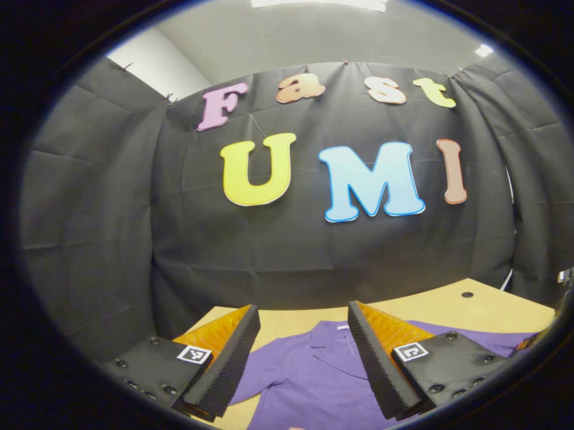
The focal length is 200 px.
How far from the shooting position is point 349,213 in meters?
0.65

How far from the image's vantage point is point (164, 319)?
81.4 cm

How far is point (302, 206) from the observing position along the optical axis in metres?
0.70

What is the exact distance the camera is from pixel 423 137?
23.22 inches

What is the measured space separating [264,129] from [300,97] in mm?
281

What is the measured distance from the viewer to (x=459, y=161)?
536mm

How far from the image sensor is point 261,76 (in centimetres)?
88.9

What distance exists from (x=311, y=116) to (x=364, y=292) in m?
0.87

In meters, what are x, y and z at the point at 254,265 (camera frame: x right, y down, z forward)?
(-0.131, 0.224, 0.721)

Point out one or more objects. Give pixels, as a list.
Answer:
- purple long-sleeved collared garment (315, 372)

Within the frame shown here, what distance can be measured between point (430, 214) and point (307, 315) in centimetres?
62.9

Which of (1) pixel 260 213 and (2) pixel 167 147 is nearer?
(1) pixel 260 213

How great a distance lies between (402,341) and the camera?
67 mm

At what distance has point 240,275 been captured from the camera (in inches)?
28.80

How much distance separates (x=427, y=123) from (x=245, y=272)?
3.535 feet

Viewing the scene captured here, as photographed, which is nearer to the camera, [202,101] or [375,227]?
[375,227]

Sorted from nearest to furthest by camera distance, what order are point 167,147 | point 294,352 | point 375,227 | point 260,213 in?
point 294,352
point 375,227
point 260,213
point 167,147

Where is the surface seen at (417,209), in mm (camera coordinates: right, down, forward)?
(471, -24, 580)
